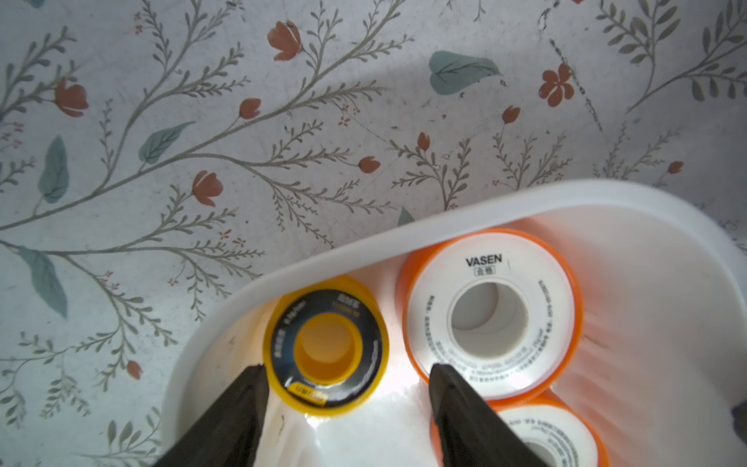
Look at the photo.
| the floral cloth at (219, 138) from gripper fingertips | 11.3 cm |
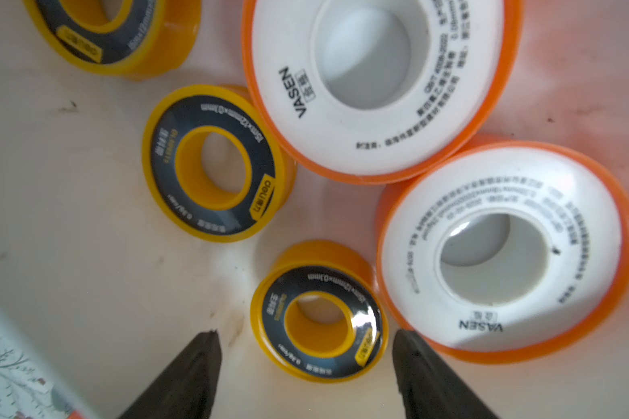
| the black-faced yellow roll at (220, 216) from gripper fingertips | 5.6 cm |
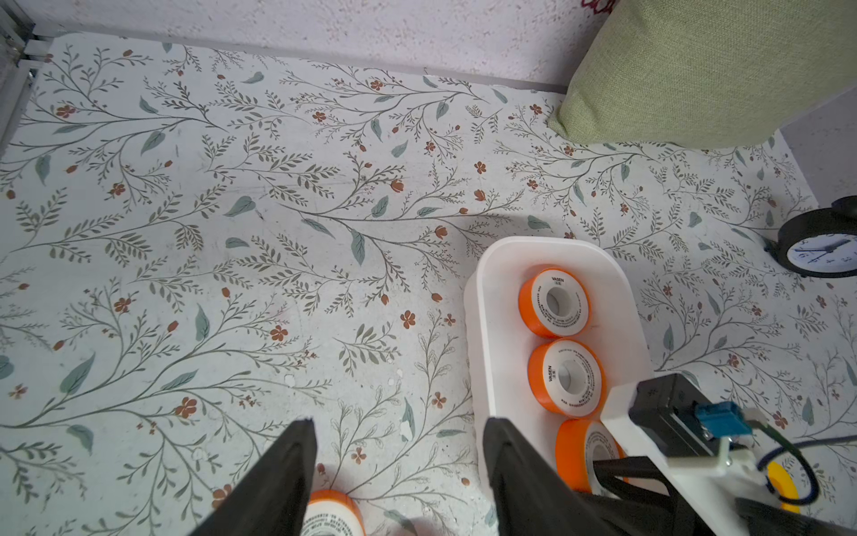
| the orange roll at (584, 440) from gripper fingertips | 24.5 cm |
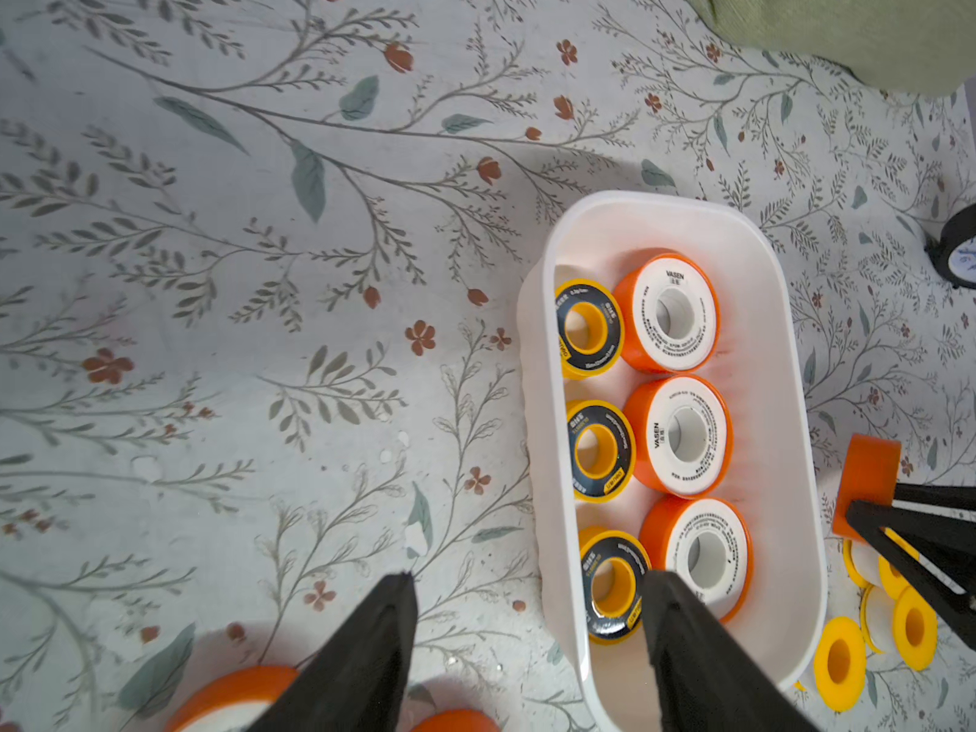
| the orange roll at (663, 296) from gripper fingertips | 19.7 cm |
